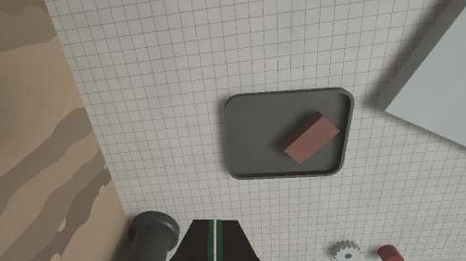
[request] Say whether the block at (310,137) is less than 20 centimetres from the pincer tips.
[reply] nope
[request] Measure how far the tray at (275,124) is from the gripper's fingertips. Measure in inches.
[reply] 10.7 inches
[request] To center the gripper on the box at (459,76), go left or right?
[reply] right
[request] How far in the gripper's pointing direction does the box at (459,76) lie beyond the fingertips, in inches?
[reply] 8.7 inches
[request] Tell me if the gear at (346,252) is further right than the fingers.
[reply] yep
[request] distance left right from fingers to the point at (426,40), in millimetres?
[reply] 244 millimetres to the right
